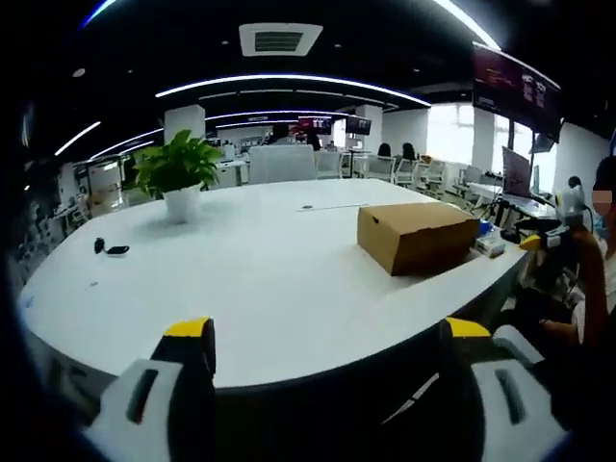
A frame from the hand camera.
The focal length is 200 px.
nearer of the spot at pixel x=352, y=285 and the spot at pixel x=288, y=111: spot at pixel x=352, y=285
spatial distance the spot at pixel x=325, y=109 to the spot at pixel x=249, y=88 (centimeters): 246
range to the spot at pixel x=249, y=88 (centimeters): 385
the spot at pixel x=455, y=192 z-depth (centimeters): 407
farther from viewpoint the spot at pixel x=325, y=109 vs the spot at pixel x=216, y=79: spot at pixel x=325, y=109
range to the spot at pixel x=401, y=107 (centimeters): 505
